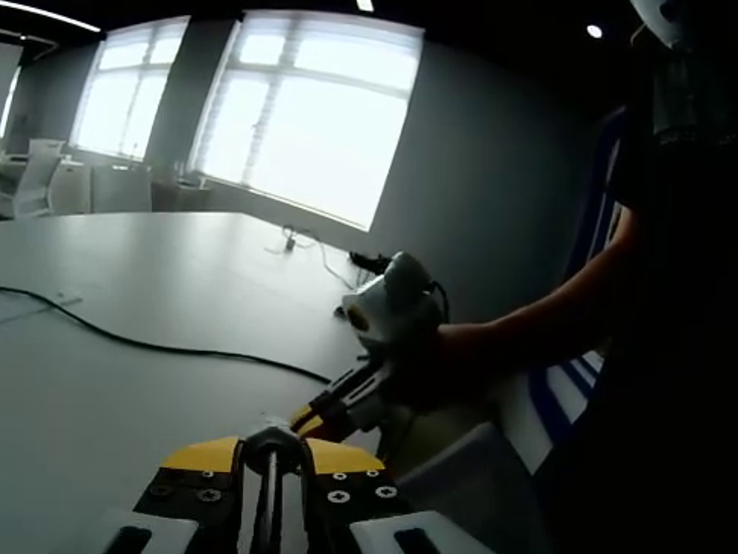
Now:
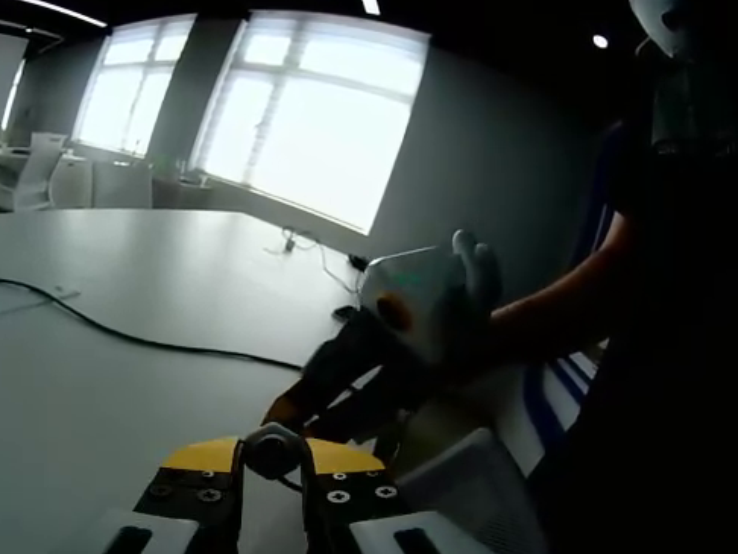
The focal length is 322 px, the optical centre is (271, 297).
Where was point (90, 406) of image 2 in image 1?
[94, 411]
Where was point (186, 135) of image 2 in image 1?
[183, 137]
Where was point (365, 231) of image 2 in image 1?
[365, 228]
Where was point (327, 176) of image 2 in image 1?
[325, 174]
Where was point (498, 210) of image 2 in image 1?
[498, 203]
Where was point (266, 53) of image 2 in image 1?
[261, 53]
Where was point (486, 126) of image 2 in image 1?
[483, 119]
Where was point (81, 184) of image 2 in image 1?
[80, 189]
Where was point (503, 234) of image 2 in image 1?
[503, 227]
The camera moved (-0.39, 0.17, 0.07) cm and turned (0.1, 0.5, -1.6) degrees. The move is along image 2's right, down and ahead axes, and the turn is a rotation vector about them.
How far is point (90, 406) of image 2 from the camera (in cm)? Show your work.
Same point in image 1: (94, 411)
Lens distortion: too large to triangulate
Estimated depth ~ 32.7 cm
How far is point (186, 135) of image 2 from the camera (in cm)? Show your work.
Same point in image 1: (183, 137)
Lens distortion: too large to triangulate
Estimated depth ~ 287.8 cm
